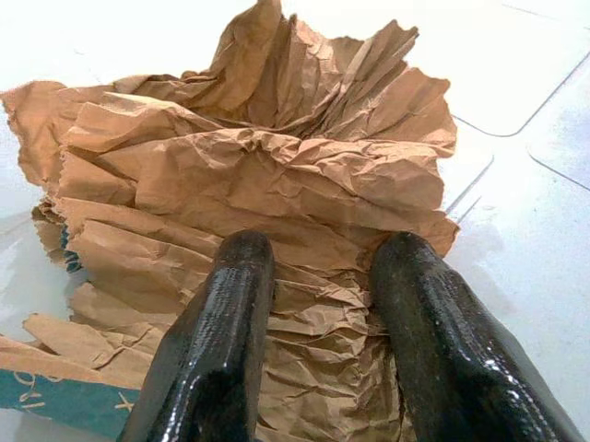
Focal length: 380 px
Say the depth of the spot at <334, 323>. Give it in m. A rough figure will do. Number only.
0.10

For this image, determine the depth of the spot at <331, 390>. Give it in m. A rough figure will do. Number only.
0.09

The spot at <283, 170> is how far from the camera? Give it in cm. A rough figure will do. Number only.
11

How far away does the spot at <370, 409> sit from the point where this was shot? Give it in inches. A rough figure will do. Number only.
3

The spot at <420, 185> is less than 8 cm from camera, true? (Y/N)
N

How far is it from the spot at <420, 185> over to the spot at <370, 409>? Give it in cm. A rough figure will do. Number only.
6

